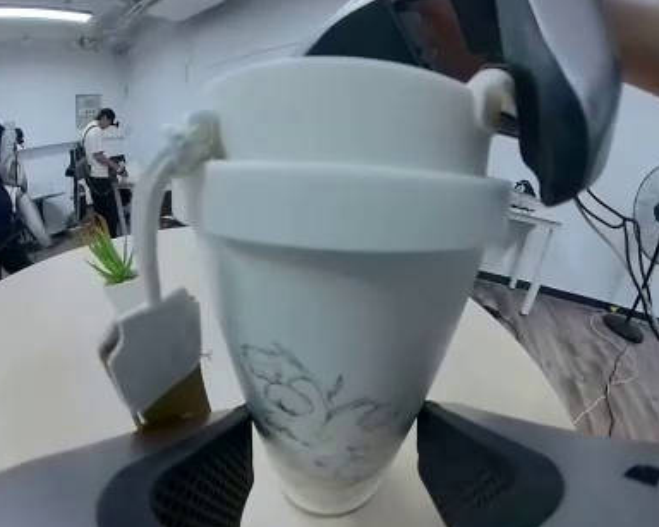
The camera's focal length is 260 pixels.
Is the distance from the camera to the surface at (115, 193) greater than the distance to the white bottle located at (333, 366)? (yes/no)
yes
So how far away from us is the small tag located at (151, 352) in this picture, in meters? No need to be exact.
0.05 meters, roughly.
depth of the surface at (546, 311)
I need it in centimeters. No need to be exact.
186 centimeters from the camera.
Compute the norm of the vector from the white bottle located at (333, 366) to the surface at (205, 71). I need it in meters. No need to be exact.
Approximately 3.99 meters.
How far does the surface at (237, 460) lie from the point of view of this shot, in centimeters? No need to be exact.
About 7 centimeters.
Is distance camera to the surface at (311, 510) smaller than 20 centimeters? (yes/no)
yes
